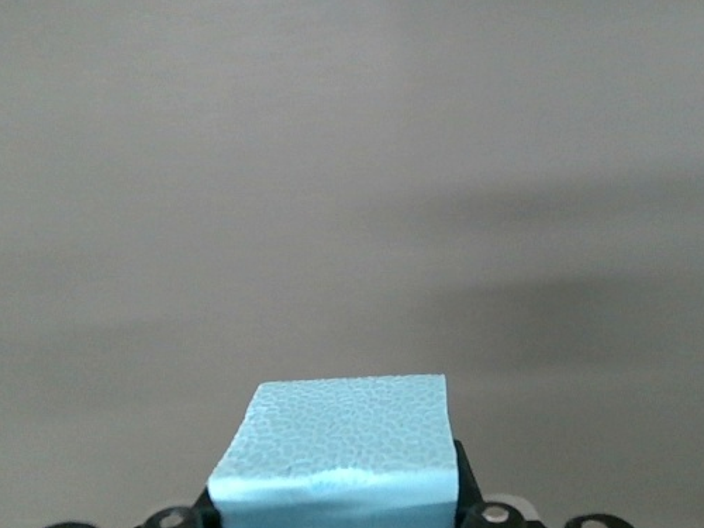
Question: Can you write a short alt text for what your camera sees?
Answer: A light blue, foam-like block between black gripper parts in front of a plain grey surface.

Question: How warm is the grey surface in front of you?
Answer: I can't tell its temperature from a photo.

Question: the depth at the spot at pixel (x=617, y=314)? Round it.
Answer: 16 in

Question: What distance is there between the spot at pixel (x=361, y=445) and the spot at pixel (x=134, y=282)? Round it.
Answer: 14 in

Question: How far does the spot at pixel (x=504, y=187) sit from the blue block at (x=337, y=482)? Round it.
Answer: 12 in

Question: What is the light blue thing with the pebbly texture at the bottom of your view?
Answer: A foam-like block

Question: distance from camera to the blue block at (x=337, y=482)? Round it.
Answer: 5 in

